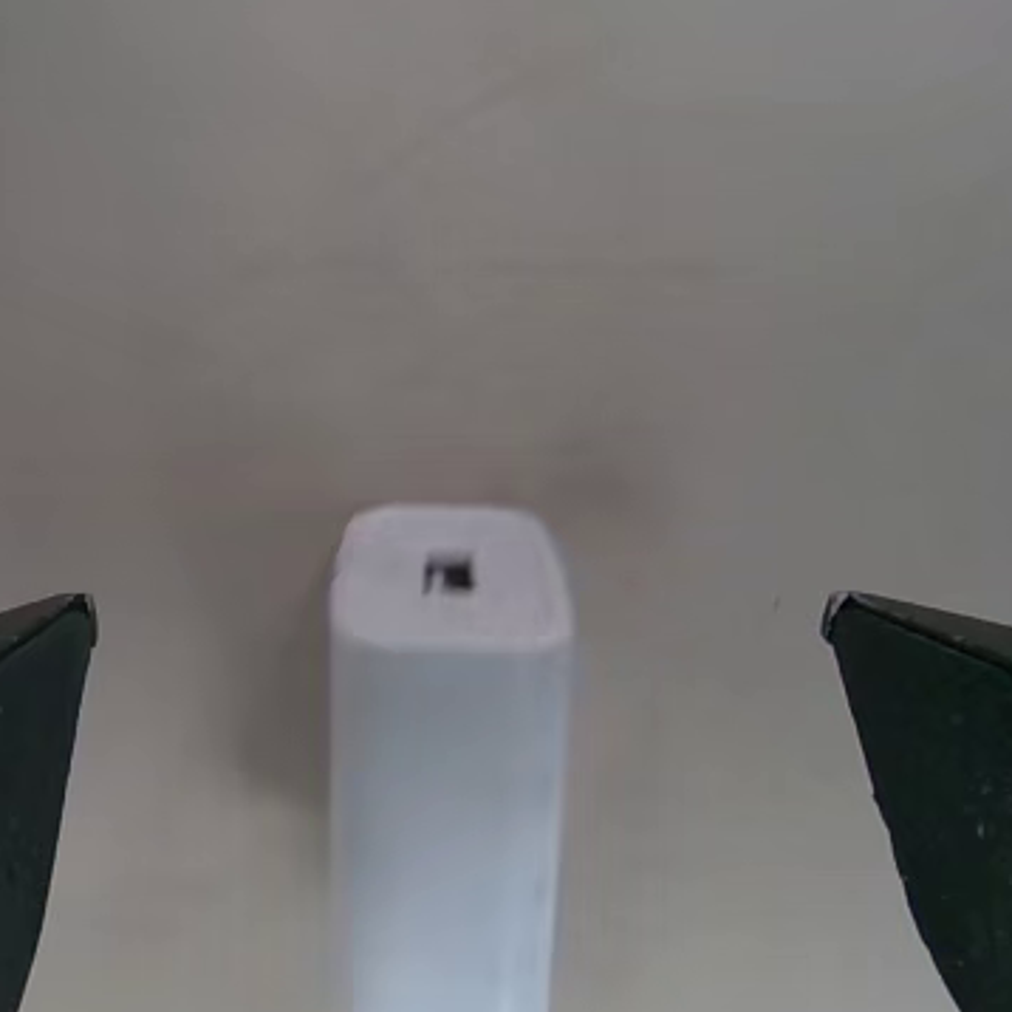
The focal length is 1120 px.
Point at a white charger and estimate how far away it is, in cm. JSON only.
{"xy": [445, 818], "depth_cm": 10.7}
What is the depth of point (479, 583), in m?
0.110
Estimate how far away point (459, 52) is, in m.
0.111
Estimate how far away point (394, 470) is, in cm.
12.8
